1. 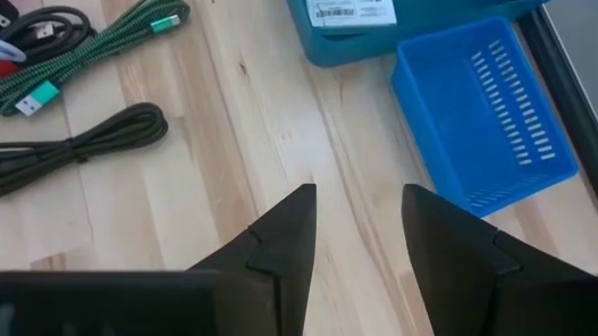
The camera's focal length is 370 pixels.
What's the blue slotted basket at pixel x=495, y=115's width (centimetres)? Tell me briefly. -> 11.9 cm or so.
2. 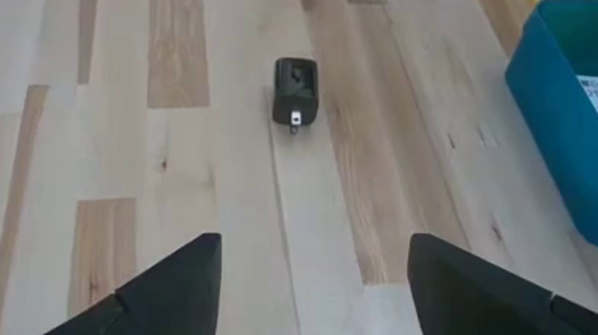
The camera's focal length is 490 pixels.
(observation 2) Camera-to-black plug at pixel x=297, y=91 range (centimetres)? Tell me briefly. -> 34.6 cm, roughly.
